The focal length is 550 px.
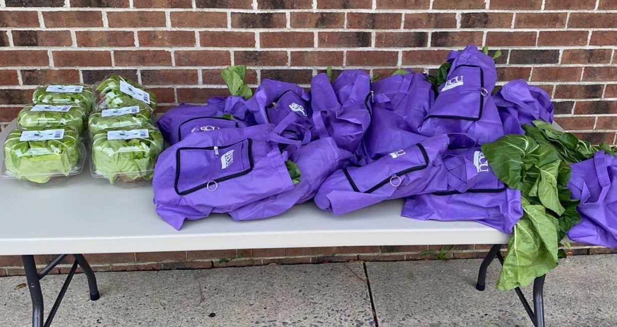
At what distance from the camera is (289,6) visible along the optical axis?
2388mm

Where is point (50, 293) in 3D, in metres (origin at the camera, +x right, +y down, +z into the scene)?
(-1.26, 0.64, 2.72)

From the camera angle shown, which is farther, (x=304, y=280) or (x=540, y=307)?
(x=304, y=280)

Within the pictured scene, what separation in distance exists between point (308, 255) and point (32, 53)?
1.62 m

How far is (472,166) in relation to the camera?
171 centimetres

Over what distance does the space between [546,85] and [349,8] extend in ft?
3.40

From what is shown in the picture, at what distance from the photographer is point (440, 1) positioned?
7.96 ft

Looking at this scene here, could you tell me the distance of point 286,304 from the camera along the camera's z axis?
2621mm

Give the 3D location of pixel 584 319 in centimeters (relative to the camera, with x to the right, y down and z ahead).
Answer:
(129, 73, 253)

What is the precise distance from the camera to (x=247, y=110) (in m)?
2.10

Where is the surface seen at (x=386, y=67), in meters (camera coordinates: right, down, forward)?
(0.36, -0.45, 2.54)

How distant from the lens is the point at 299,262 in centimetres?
294

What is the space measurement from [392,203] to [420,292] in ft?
3.45

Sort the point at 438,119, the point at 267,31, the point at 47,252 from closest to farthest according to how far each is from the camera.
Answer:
the point at 47,252
the point at 438,119
the point at 267,31

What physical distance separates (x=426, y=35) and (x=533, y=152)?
0.95 m

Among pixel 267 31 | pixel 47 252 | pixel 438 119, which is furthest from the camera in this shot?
pixel 267 31

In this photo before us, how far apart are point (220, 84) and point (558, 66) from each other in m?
1.61

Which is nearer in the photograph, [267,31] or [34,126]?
[34,126]

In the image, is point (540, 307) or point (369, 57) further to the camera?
point (369, 57)

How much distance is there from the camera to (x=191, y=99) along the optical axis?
8.33 feet

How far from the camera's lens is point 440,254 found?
2.95 metres

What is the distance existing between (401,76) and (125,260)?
5.58ft

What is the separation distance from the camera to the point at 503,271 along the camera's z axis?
5.65 ft
